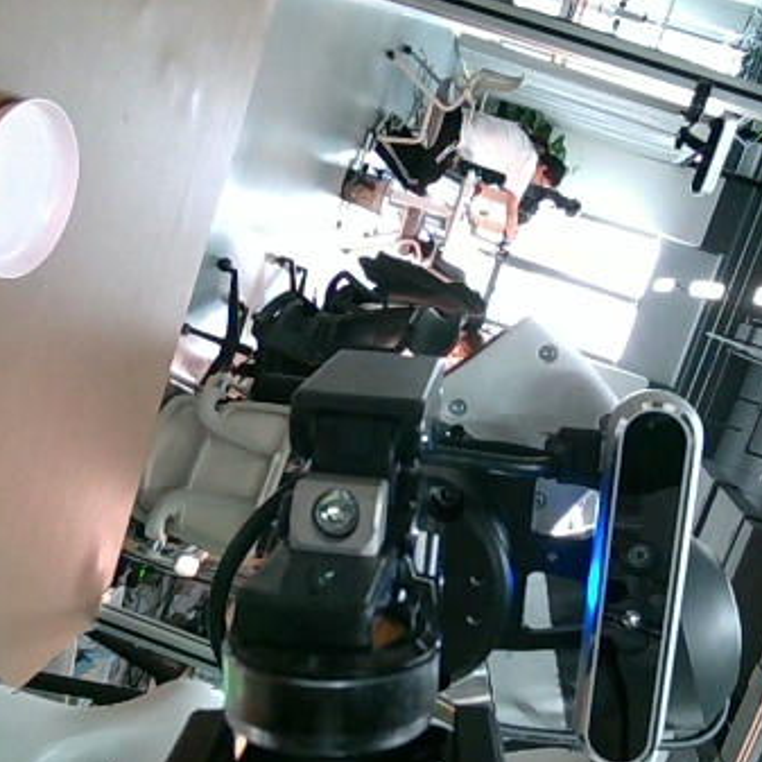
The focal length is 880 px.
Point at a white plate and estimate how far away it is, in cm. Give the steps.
Pixel: (21, 166)
Opposite edges: (4, 277), (30, 100)
Apparent size = √((30 - 4)² + (277 - 100)²) = 179 px
Physical size ≈ 17.5 cm
Distance = focal length × physical size / apparent size = 880 × 17.5 / 179 = 86.0 cm
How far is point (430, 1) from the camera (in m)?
1.273
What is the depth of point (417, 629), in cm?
14.4
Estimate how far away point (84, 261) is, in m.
1.067
